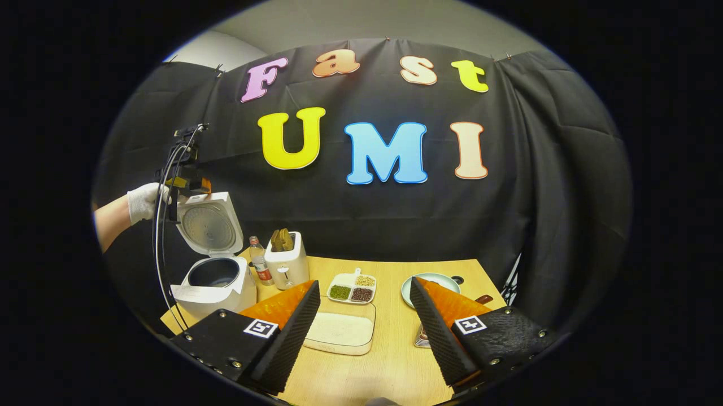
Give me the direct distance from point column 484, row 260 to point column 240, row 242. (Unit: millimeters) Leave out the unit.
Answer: 1076
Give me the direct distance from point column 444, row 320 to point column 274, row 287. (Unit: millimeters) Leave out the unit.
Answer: 638
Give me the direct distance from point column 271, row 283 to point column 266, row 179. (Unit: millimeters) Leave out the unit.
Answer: 531
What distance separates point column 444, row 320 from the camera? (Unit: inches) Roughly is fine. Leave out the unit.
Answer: 3
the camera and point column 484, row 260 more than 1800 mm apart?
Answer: Nope
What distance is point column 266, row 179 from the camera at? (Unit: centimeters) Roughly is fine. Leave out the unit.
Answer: 77
